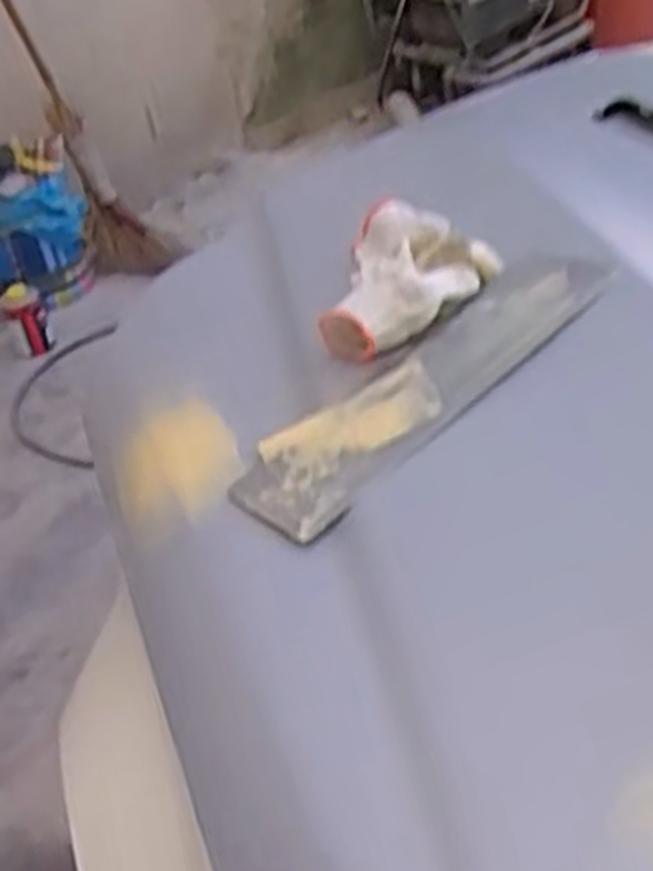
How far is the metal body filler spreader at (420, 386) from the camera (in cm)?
80.1
